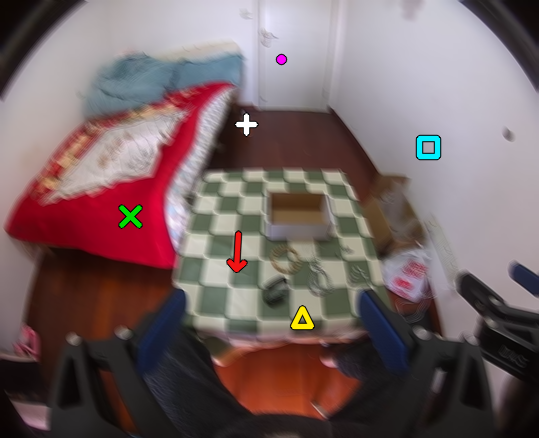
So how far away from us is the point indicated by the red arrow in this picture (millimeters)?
518 millimeters
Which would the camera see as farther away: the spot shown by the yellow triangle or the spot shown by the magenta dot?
the spot shown by the magenta dot
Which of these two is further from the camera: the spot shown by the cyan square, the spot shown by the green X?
the spot shown by the cyan square
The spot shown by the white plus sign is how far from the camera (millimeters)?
1749 millimeters
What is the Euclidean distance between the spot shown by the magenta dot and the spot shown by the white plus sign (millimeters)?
987 millimeters
